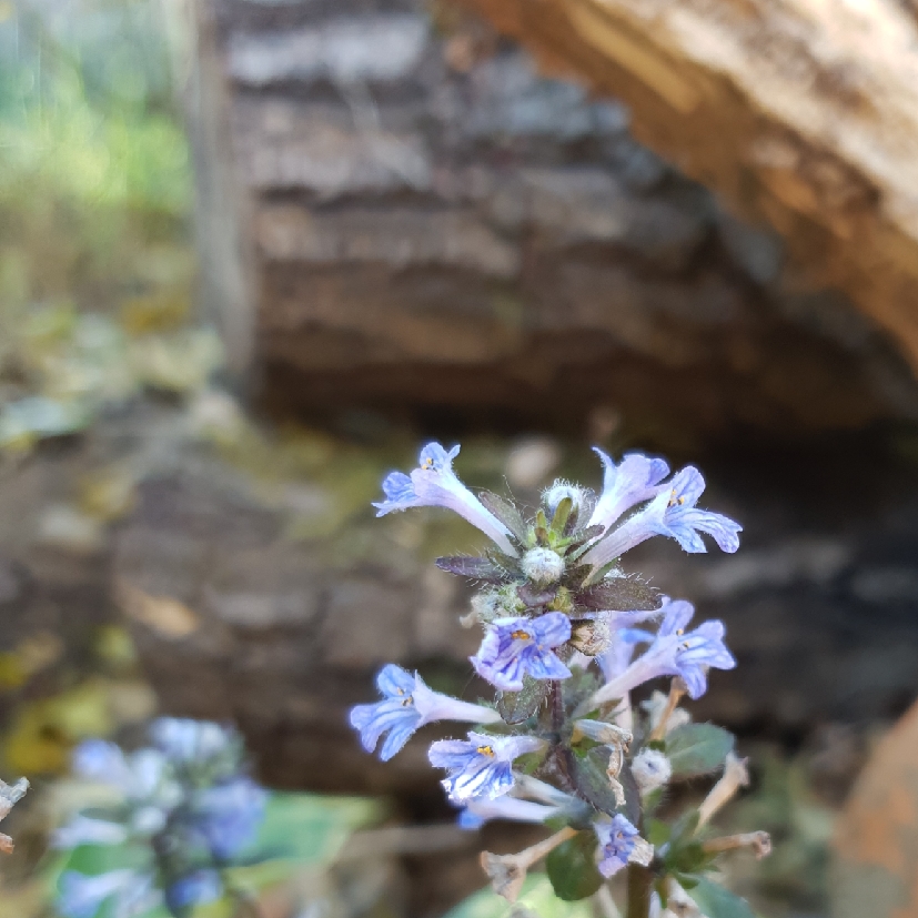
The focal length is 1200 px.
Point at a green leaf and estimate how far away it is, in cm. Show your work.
Location: (300, 836)
Edge pixels: (229, 875), (374, 799)
Size in pixels = √((374 - 229)² + (875 - 799)²) = 164 px
True size ≈ 3.5 cm
Depth = focal length · true size / size in pixels = 1200 · 3.5 / 164 = 25.6 cm
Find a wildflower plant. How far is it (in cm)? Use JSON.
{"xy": [191, 913], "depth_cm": 21.2}
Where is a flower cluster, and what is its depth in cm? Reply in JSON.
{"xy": [585, 758], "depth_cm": 14.1}
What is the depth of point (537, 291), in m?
0.31
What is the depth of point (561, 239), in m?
0.30
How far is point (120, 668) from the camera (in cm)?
32.6
